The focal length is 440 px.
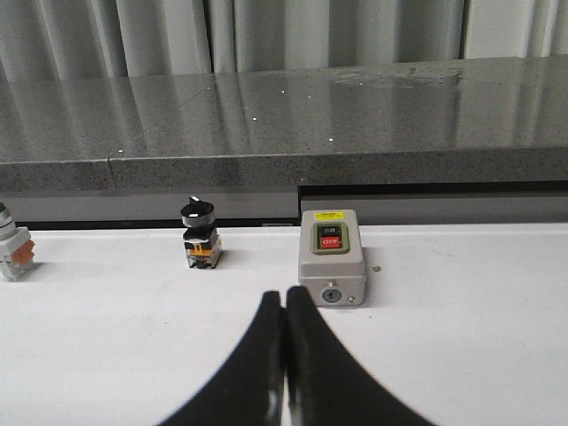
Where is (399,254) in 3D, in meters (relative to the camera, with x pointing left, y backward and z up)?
(-0.126, -0.465, -0.055)

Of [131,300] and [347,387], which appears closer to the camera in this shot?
[347,387]

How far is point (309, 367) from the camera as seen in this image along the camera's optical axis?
76 mm

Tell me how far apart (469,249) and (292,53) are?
2.501 feet

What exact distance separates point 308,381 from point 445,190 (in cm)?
46.8

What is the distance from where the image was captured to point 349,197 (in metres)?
0.518

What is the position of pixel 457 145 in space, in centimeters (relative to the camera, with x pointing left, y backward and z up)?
(-19.1, -47.6, 6.1)

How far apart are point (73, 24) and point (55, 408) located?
1025 mm

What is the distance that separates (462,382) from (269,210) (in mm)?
293

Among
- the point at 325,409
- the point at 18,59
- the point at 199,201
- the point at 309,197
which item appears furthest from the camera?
the point at 18,59

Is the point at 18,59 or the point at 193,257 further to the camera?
the point at 18,59

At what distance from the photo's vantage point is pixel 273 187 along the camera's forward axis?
0.517m

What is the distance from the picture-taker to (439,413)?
292mm

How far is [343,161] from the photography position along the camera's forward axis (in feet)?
1.589

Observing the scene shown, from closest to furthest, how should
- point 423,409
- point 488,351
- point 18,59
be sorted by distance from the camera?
point 423,409
point 488,351
point 18,59

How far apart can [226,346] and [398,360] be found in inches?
5.41

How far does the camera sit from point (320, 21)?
39.87 inches

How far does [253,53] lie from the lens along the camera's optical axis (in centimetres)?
105.5

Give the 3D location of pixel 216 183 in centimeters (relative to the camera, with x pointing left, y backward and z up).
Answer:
(7.6, -51.2, 2.3)

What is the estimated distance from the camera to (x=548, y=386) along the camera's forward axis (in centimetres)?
30.4

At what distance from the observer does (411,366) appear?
0.330 m

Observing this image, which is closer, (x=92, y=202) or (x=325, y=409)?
(x=325, y=409)

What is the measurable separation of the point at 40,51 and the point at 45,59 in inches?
0.81
